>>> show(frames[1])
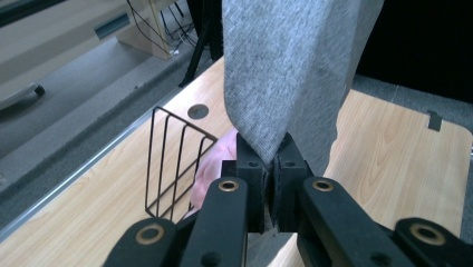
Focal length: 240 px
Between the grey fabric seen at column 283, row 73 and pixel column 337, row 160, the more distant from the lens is pixel column 337, row 160.
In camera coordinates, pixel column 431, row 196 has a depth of 40 cm.
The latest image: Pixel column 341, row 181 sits 43 cm from the camera.
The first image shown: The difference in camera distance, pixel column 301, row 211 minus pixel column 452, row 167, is -36 cm.
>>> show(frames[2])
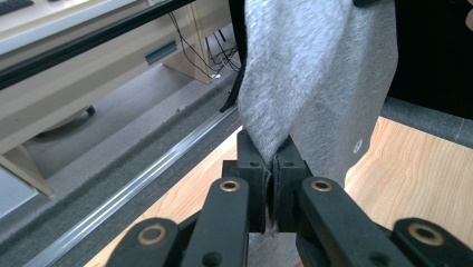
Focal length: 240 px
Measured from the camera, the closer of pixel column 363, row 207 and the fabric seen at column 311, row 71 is the fabric seen at column 311, row 71.
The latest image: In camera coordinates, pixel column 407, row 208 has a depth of 40 cm.
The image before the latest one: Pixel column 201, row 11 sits 145 cm from the camera.
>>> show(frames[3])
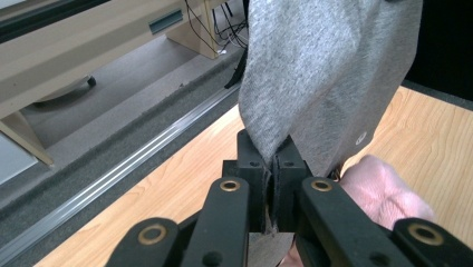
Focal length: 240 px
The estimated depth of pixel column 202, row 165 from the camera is 43 cm.
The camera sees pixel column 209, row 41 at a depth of 163 cm.
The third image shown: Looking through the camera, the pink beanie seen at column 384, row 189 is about 17 cm away.
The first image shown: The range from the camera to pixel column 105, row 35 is 132 cm.
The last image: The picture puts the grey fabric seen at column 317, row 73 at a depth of 9 cm.
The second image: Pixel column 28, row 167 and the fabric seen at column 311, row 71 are 158 cm apart.
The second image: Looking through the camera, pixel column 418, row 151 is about 47 cm away.
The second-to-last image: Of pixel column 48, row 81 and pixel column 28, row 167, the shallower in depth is pixel column 48, row 81.
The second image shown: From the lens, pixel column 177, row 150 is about 133 cm away.
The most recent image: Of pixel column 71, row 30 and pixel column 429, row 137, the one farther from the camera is pixel column 71, row 30.
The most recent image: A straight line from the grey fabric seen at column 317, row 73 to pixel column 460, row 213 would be 39 cm long.
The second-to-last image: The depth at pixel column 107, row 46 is 115 cm.
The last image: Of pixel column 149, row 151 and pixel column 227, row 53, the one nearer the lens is pixel column 149, row 151.
